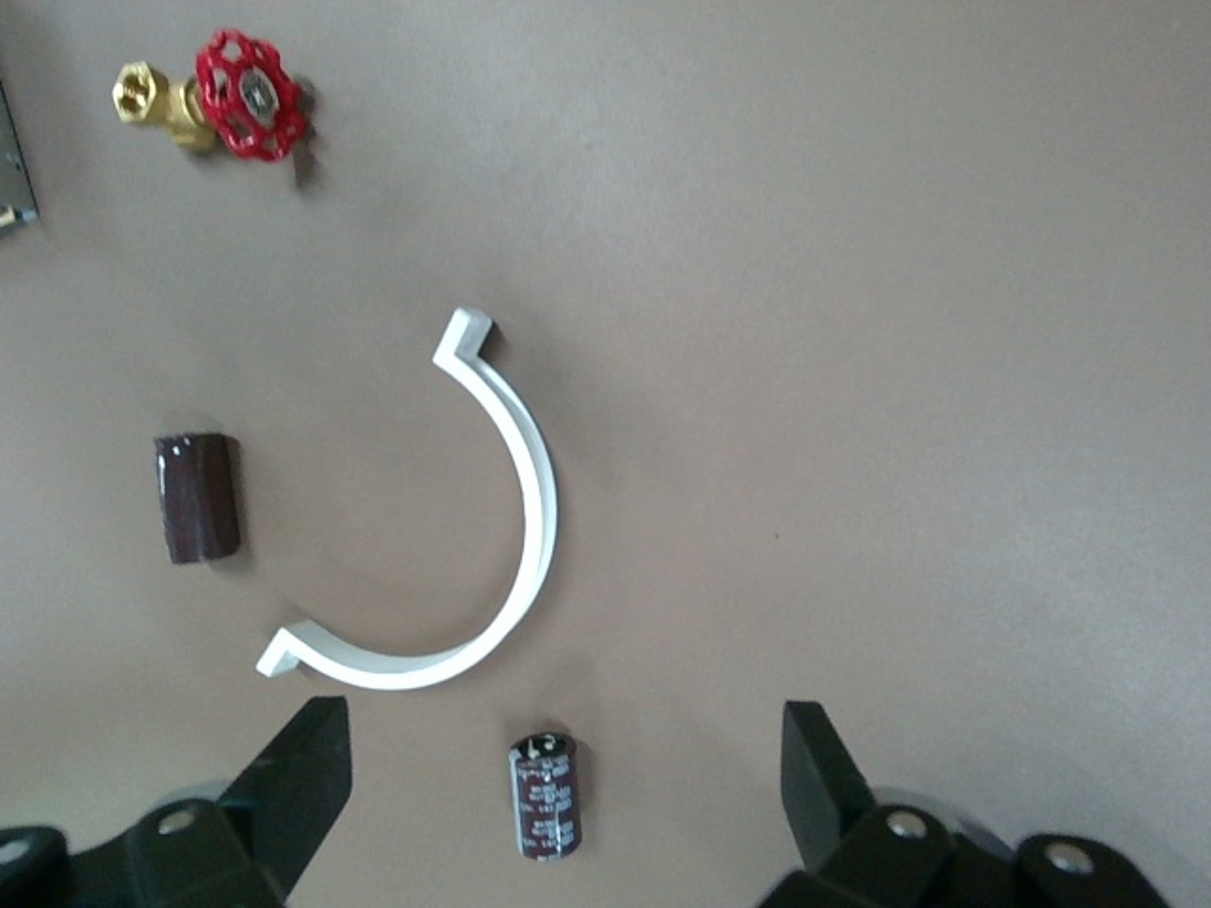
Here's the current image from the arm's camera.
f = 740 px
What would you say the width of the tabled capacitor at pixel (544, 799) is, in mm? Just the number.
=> 29
